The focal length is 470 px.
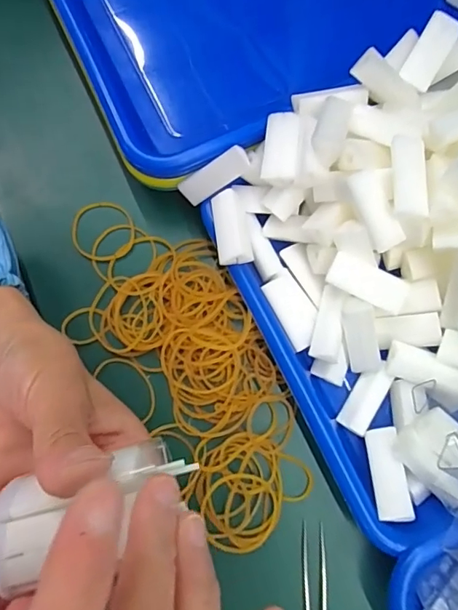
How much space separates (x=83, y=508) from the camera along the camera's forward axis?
0.409 ft

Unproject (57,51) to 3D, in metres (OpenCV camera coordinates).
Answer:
(-0.241, -0.357, 0.625)

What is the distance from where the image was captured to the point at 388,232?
0.838 ft

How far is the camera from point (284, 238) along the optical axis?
295 mm

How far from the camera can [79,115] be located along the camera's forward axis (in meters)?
0.731

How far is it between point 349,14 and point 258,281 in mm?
309

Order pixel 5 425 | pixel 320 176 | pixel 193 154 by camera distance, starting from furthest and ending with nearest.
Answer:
pixel 193 154 → pixel 320 176 → pixel 5 425

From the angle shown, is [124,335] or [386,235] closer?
[386,235]

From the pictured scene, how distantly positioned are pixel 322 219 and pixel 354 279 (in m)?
0.039

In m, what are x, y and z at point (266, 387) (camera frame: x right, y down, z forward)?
(0.023, 0.048, 0.286)

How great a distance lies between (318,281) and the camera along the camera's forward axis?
11.37 inches

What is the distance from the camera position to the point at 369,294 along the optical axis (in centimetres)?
26.2

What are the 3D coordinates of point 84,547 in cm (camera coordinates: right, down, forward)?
(-3.4, 5.7, 12.1)

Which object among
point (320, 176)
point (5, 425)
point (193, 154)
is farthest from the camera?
point (193, 154)

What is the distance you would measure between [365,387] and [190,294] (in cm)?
12.0

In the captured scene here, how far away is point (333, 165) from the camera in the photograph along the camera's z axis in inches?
10.11

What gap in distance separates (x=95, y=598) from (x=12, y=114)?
2.550ft

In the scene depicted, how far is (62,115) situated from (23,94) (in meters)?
0.063

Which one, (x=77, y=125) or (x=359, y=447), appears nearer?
(x=359, y=447)

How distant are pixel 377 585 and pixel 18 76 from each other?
0.743m

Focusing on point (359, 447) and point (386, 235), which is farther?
point (359, 447)

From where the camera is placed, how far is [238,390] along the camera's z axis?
0.970ft

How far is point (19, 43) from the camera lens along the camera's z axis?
2.025ft
